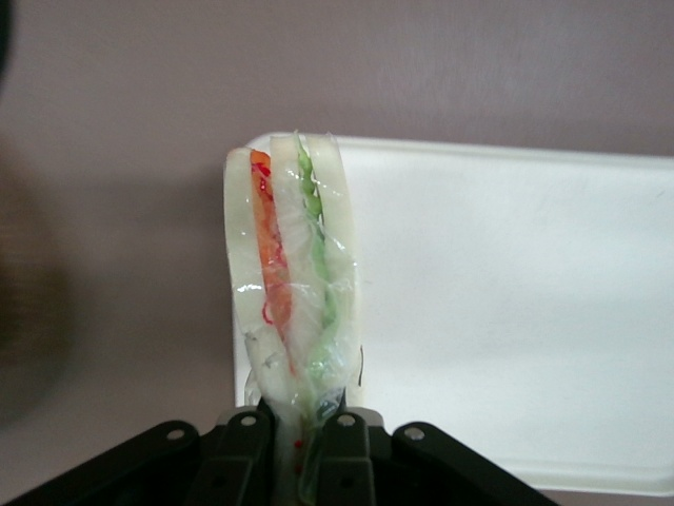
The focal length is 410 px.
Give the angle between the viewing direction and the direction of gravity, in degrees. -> about 17°
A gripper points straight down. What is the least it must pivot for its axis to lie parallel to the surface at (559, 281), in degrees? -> about 90°
